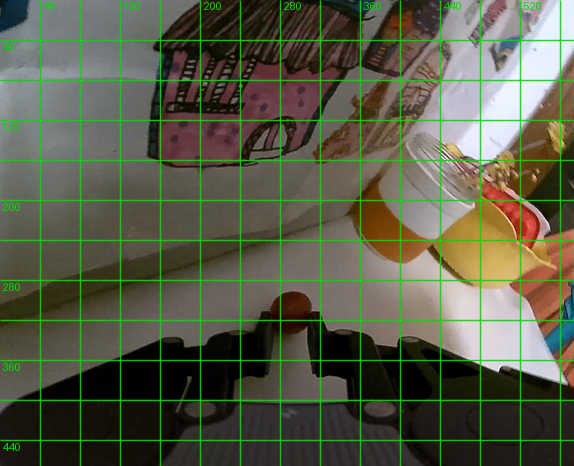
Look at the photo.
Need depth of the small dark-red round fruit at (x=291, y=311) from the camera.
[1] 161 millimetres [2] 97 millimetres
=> 1
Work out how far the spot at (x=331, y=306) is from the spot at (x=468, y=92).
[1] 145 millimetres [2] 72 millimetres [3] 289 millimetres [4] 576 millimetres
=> 3
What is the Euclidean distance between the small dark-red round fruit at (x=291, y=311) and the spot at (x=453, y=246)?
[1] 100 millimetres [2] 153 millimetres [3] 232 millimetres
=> 3
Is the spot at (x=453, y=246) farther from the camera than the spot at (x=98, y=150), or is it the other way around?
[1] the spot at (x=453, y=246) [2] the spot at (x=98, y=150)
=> 1
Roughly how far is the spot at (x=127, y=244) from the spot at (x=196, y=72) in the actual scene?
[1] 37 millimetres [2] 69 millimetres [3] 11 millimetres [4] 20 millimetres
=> 2
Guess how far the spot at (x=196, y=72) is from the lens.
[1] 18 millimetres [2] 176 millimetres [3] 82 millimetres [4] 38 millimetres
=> 3
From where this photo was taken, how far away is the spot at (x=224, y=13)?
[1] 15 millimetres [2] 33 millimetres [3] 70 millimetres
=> 3
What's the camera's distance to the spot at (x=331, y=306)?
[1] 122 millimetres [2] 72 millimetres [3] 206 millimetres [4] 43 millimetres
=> 3
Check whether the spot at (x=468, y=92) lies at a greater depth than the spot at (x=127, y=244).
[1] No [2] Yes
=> 2
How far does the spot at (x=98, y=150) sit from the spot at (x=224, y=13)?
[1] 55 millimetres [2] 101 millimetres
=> 1
